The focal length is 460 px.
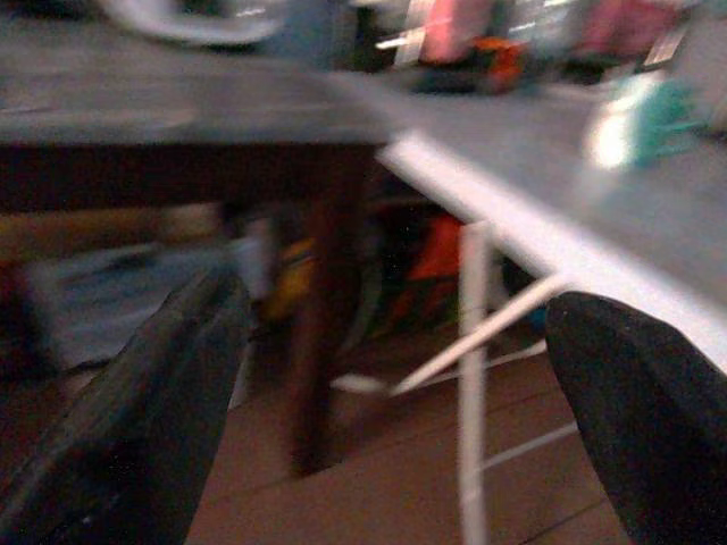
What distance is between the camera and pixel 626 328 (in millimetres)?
78

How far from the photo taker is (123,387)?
0.062 meters

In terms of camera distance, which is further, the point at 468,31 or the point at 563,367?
the point at 468,31

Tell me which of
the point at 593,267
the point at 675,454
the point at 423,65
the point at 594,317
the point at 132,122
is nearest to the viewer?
the point at 675,454

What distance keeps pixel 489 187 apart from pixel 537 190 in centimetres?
4.9

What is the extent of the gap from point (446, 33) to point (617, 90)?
0.397m

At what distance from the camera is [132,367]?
64 mm

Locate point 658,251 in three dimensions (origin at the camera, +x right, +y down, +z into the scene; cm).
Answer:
(22.0, -1.6, 34.8)

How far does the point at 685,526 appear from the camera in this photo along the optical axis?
6.3 cm

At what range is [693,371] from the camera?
6.7 centimetres

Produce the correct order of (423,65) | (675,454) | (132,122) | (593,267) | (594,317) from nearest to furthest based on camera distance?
1. (675,454)
2. (594,317)
3. (593,267)
4. (132,122)
5. (423,65)

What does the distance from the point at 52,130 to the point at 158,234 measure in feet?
1.866

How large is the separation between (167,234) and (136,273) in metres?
0.097

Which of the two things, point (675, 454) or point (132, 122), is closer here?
point (675, 454)

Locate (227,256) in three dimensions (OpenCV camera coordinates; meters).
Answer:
(-0.286, -0.032, 0.935)

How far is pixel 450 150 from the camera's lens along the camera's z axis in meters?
0.479

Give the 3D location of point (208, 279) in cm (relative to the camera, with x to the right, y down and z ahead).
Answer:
(-3.1, 0.2, 9.0)

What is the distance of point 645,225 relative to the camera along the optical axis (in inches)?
15.34

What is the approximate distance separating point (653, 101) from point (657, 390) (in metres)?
0.467

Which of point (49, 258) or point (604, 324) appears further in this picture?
point (49, 258)

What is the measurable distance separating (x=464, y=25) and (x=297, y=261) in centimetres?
54.1

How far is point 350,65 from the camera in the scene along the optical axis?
0.923 m

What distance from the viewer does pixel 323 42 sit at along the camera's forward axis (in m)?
0.954
